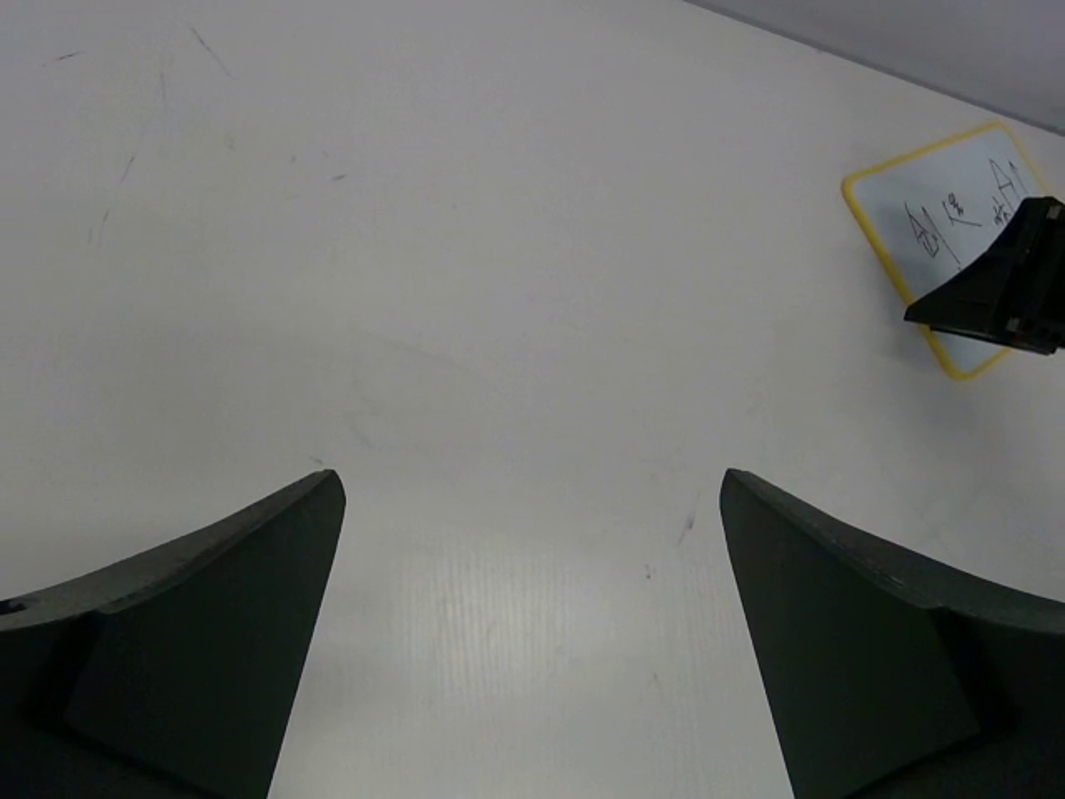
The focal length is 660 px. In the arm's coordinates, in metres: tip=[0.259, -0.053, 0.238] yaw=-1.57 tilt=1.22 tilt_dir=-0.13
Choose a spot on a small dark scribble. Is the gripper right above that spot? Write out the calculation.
Small dark scribble: pixel (205, 45)
Spot straight below the gripper: (390, 564)
Offset right in the image ≈ -0.139 m
Offset up in the image ≈ 0.318 m
Image right, in the arm's axes = (cos(yaw), sin(yaw)) = (cos(-1.57), sin(-1.57)) = (0.001, -1.000)
Image up, in the arm's axes = (-sin(yaw), cos(yaw)) = (1.000, 0.001)
Move = offset right × image right + offset up × image up = -0.139 × (0.001, -1.000) + 0.318 × (1.000, 0.001) = (0.318, 0.139) m
New position = tip + move = (0.259, -0.053) + (0.318, 0.139) = (0.577, 0.086) m
Distance to move = √(0.318² + 0.139²) = 0.347 m
Lined up (within 0.02 m)? 0.347 ≥ 0.02, so no
